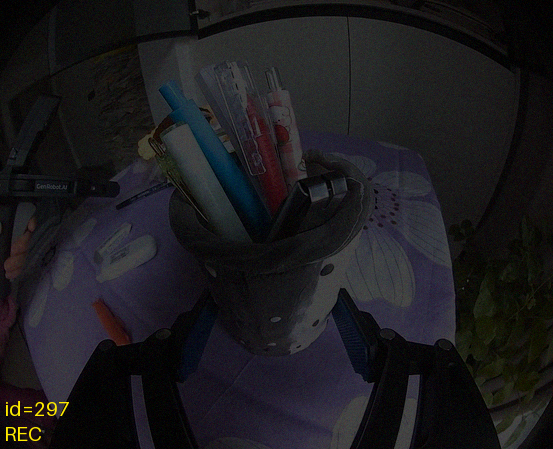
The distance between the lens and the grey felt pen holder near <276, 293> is 0.06 meters.
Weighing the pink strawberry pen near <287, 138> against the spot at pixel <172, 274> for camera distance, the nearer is the pink strawberry pen near <287, 138>.
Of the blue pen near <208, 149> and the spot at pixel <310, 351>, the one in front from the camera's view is the blue pen near <208, 149>.
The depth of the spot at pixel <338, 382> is 0.10 meters.
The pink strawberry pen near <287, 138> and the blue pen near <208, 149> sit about 0.03 meters from each other.
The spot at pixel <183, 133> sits 0.05 meters from the camera.
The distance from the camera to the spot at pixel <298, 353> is 0.12 meters.
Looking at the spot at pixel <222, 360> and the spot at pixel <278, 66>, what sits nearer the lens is the spot at pixel <222, 360>.
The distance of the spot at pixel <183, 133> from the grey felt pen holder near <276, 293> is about 0.05 meters.
